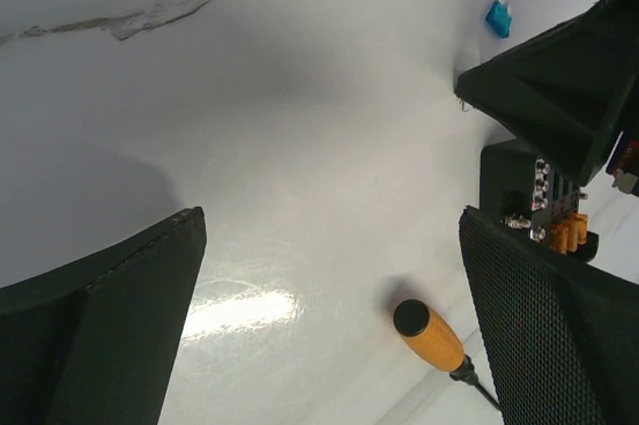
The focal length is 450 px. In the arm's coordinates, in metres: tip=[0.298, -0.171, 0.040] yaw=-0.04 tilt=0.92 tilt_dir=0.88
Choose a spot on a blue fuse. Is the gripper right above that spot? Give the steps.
Blue fuse: at (499, 15)
Where the gripper would land: (261, 192)
Offset right in the image ≈ 0.146 m
Offset up in the image ≈ 0.076 m
Image right, in the arm's axes = (cos(yaw), sin(yaw)) = (cos(-0.04), sin(-0.04)) = (0.999, -0.040)
Image up, in the arm's axes = (-sin(yaw), cos(yaw)) = (0.040, 0.999)
Move = offset right × image right + offset up × image up = 0.146 × (0.999, -0.040) + 0.076 × (0.040, 0.999) = (0.149, 0.070) m
New position = tip + move = (0.298, -0.171) + (0.149, 0.070) = (0.447, -0.101) m
Distance to move = √(0.149² + 0.070²) = 0.165 m
Lined up (within 0.02 m)? 0.165 ≥ 0.02, so no
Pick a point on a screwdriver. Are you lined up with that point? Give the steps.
Screwdriver: at (422, 329)
Where the gripper would land: (261, 192)
Offset right in the image ≈ 0.070 m
Offset up in the image ≈ -0.075 m
Image right, in the arm's axes = (cos(yaw), sin(yaw)) = (cos(-0.04), sin(-0.04)) = (0.999, -0.040)
Image up, in the arm's axes = (-sin(yaw), cos(yaw)) = (0.040, 0.999)
Move = offset right × image right + offset up × image up = 0.070 × (0.999, -0.040) + (-0.075) × (0.040, 0.999) = (0.067, -0.078) m
New position = tip + move = (0.298, -0.171) + (0.067, -0.078) = (0.365, -0.249) m
Distance to move = √(0.067² + (-0.078)²) = 0.103 m
Lined up (within 0.02 m)? 0.103 ≥ 0.02, so no
